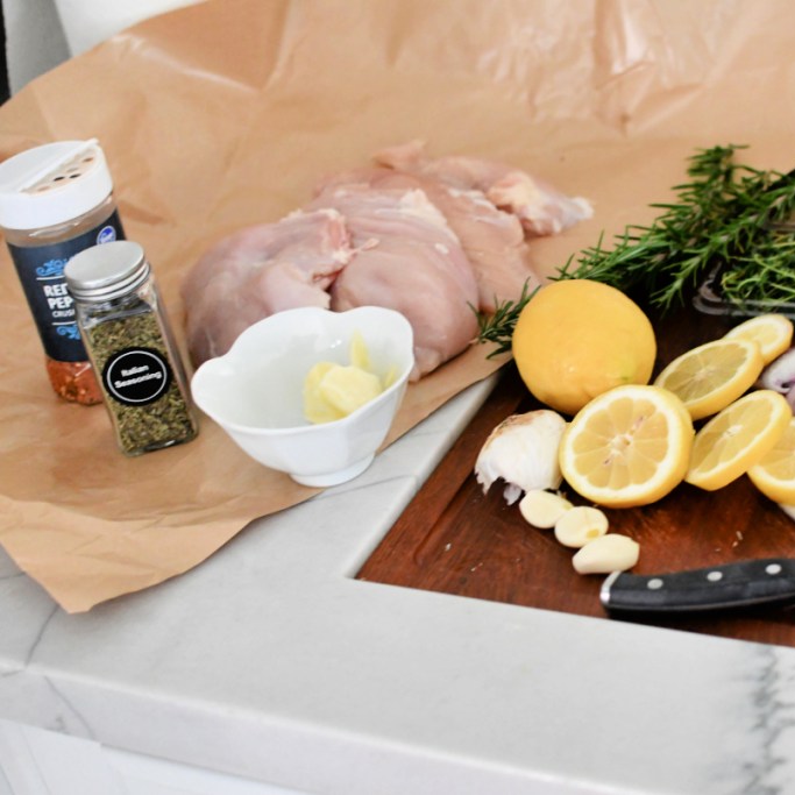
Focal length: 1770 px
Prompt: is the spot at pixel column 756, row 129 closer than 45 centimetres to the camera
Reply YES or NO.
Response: NO

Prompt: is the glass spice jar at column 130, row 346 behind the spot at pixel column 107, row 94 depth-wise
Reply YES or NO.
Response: NO

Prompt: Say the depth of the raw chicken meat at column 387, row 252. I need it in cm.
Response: Close to 92.7 centimetres.

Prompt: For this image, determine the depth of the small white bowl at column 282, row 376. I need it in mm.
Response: Depth: 853 millimetres.

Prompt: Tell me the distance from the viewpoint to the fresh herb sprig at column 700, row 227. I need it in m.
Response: Around 0.979 metres.

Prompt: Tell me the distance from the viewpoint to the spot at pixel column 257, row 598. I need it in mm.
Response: 768 millimetres from the camera.

